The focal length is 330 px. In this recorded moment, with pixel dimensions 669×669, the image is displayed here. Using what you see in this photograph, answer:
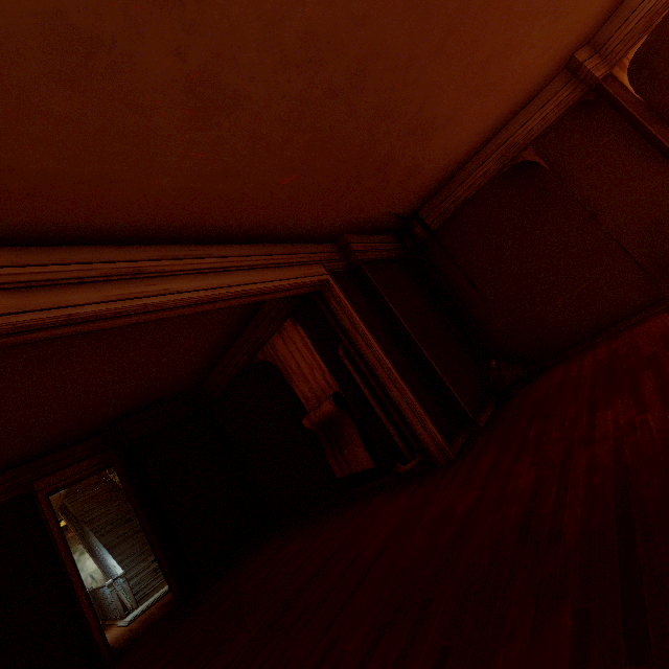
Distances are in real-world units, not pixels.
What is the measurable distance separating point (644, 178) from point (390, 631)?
664 centimetres

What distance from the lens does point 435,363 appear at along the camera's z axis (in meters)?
5.45

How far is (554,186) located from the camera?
557 centimetres

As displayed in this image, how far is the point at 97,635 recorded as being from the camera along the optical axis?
19.0 feet

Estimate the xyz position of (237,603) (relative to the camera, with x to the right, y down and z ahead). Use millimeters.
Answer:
(-1313, 3656, 4543)

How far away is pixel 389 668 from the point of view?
6.37ft

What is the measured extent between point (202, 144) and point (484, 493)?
4.02 m

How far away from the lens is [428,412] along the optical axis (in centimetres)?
493

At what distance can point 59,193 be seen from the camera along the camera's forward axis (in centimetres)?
251

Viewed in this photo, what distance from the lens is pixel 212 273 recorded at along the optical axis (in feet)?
12.5

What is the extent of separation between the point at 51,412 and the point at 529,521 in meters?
6.56

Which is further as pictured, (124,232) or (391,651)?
(124,232)

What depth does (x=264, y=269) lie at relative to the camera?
441 centimetres

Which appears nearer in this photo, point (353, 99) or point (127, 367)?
point (353, 99)

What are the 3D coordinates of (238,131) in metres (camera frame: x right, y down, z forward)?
(-0.83, -1.77, 2.91)

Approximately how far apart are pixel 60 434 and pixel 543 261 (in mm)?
9271

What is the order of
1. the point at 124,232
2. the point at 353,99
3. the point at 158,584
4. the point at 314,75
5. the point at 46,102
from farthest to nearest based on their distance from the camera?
1. the point at 158,584
2. the point at 353,99
3. the point at 124,232
4. the point at 314,75
5. the point at 46,102

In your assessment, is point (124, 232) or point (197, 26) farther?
point (124, 232)

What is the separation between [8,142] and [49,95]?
0.41 m

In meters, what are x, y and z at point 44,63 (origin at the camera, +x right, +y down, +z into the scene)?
(-1.61, -1.51, 1.86)

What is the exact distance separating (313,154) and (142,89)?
1.81 m

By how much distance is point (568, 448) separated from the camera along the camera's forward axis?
2980mm

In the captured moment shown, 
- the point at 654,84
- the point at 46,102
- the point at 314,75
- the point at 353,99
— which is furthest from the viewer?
the point at 654,84
